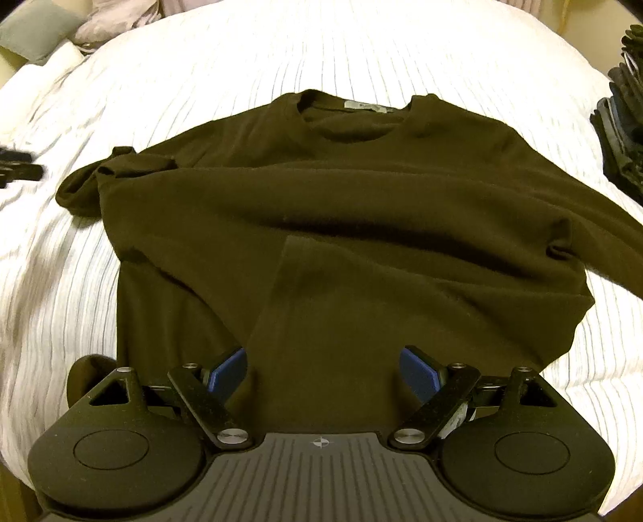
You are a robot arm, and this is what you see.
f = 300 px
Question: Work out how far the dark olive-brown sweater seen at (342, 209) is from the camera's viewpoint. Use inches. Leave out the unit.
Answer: 7.2

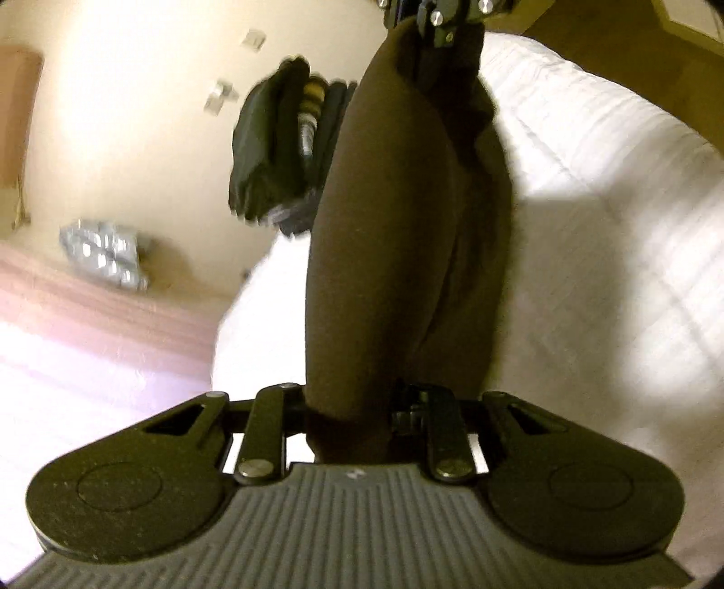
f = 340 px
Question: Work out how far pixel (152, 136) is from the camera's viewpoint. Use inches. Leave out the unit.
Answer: 60.1

